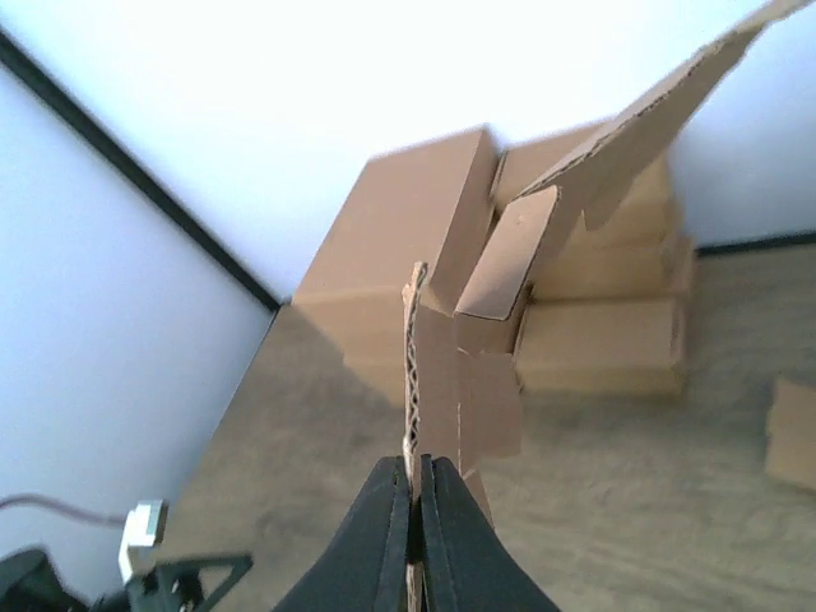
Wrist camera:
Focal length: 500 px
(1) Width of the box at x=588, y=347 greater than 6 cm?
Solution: Yes
